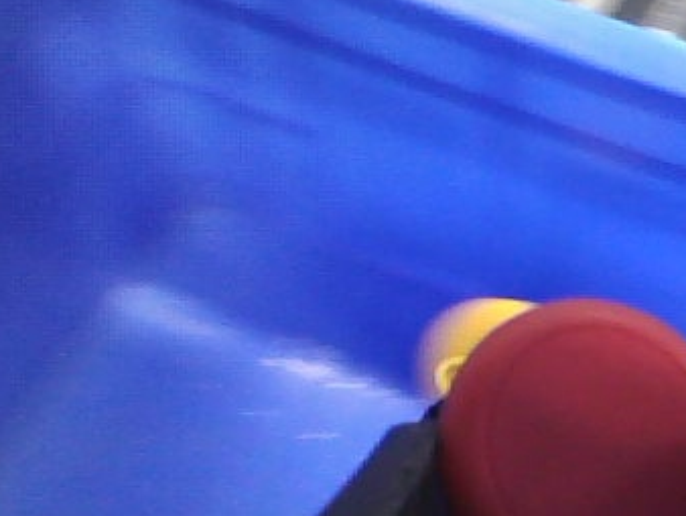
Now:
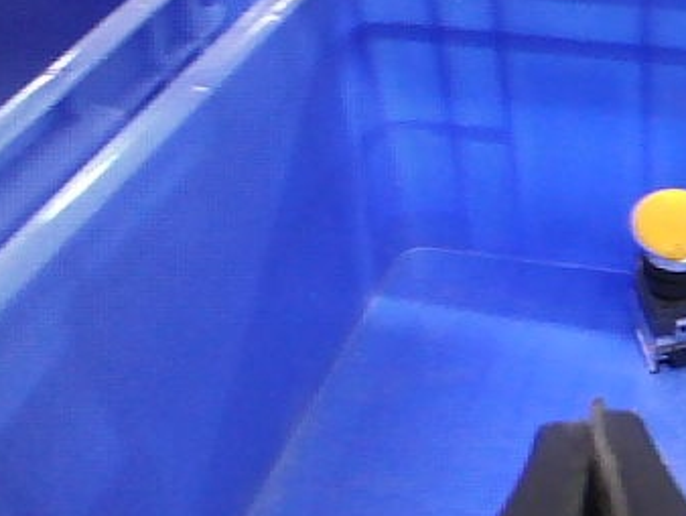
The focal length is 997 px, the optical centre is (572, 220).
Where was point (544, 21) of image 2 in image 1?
[351, 29]
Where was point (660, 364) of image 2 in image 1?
hidden
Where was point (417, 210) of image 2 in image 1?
[201, 172]
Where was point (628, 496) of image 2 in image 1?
on the gripper
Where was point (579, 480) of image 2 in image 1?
on the gripper
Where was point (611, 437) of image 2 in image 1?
on the gripper
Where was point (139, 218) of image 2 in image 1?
out of view
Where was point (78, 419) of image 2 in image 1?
out of view
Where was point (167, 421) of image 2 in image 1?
out of view
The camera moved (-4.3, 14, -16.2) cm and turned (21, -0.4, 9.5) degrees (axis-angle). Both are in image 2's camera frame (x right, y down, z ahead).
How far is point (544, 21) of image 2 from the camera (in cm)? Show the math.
In image 1: (351, 29)
Lens distortion: small
With the camera's turn undone = (351, 29) rotated by (-21, 0.4, -9.5) degrees = (359, 436)
Shift in y = 436 − 21 = 415 px
Pixels from centre = 436 − 220 = 216 px
Depth = (focal length × move down − pixels from centre × move ahead) ÷ shift = (997 × 14 − 216 × (-16.2)) ÷ 415 = (13958 − (-3499.2)) ÷ 415 = 17457.2 ÷ 415 = 42.1 cm
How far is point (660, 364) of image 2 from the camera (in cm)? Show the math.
In image 1: hidden, so can't triangulate
Depth by eye ≈ 45.5 cm
